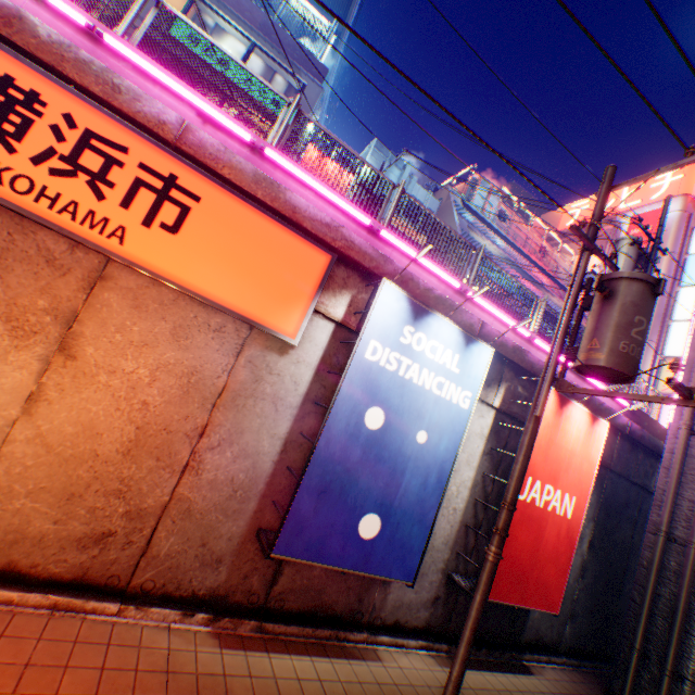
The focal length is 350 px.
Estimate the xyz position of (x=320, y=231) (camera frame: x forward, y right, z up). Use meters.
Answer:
(5.58, -0.43, 1.86)

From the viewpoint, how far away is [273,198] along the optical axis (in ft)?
17.2

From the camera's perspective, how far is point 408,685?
545 centimetres

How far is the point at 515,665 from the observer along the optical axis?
744 centimetres

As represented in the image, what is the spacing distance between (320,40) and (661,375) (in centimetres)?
3579

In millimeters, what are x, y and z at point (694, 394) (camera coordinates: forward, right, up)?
(4148, 4142, -564)

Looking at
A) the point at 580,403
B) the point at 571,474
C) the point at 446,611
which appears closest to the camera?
the point at 446,611

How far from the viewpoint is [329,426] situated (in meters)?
5.16

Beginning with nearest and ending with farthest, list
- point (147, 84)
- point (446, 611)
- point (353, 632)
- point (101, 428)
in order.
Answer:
1. point (101, 428)
2. point (147, 84)
3. point (353, 632)
4. point (446, 611)

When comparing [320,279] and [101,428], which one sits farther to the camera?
[320,279]

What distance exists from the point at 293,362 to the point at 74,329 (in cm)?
289

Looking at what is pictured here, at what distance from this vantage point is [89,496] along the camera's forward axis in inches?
176

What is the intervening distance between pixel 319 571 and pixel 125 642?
276 centimetres

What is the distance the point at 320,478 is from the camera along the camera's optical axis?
5.10 m

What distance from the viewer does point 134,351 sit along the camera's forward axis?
15.3 feet

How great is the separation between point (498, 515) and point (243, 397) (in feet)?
15.0

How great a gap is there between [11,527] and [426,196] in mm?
23622

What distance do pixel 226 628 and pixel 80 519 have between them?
2.57 metres

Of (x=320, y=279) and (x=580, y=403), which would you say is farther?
(x=580, y=403)

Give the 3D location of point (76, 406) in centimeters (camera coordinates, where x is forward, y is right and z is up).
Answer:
(440, -343, -75)

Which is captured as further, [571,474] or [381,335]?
[571,474]

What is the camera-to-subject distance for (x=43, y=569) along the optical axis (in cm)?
427

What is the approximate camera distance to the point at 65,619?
4.13 meters
